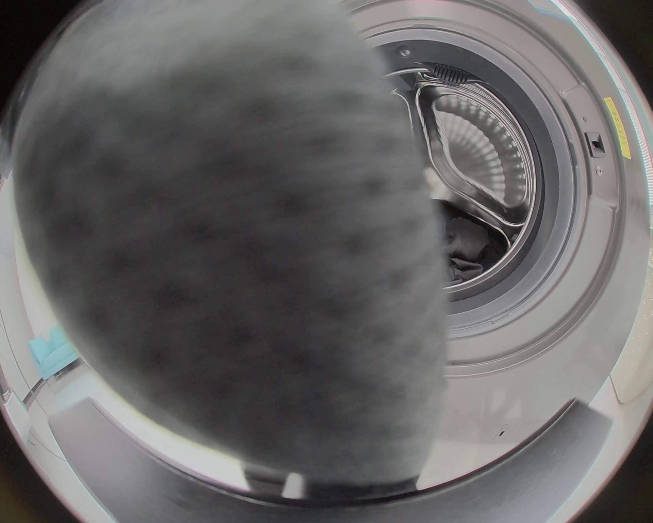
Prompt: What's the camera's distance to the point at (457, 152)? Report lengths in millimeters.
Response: Close to 291 millimeters.

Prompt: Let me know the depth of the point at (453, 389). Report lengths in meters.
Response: About 0.176 meters.

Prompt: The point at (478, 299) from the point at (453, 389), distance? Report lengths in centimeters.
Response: Just about 13.4 centimeters.

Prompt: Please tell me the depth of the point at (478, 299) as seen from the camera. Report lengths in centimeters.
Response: Approximately 15.9 centimeters.

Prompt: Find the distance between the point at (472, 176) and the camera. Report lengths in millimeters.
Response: Estimated at 293 millimeters.

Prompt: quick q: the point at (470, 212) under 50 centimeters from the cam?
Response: yes

